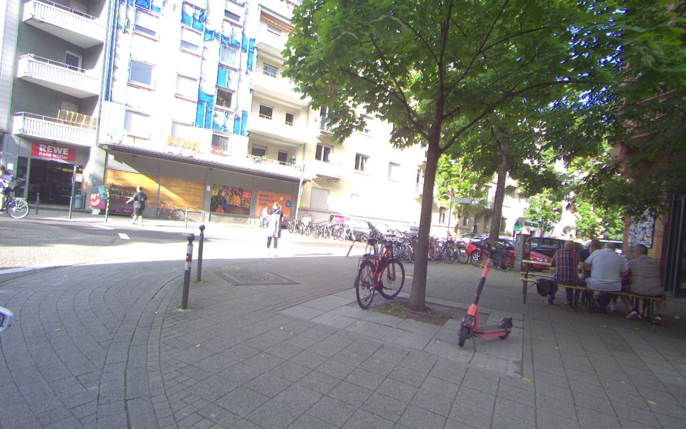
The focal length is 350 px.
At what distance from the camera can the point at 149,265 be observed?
7.31 metres

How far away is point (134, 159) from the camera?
65.8 ft

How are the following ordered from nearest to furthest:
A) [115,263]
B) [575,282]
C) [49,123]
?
[575,282]
[115,263]
[49,123]

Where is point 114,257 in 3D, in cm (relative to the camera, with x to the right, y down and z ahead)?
(-518, 72, 794)

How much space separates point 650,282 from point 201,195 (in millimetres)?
21906

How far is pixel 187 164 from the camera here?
21.8m

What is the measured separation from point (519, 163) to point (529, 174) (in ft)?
2.72

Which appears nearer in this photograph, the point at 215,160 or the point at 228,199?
the point at 215,160

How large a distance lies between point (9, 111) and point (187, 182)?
8.70 metres

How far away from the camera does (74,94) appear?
19.6 metres

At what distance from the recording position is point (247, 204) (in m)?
24.2

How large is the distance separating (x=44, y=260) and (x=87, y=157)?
1604cm

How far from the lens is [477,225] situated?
139 ft

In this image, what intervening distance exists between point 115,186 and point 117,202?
2.86 ft

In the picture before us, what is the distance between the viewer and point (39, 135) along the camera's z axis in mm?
17716

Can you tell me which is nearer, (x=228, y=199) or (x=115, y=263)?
(x=115, y=263)

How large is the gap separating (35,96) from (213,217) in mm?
10737

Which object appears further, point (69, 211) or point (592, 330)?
point (69, 211)

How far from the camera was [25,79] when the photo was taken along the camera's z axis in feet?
58.8

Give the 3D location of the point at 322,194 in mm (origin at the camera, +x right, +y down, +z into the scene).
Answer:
(-1725, -2250, 28148)

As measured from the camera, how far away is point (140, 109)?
20.1m

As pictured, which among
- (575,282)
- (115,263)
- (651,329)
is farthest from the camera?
(115,263)

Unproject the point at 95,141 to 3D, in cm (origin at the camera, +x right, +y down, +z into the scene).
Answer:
(-1348, -433, 1910)
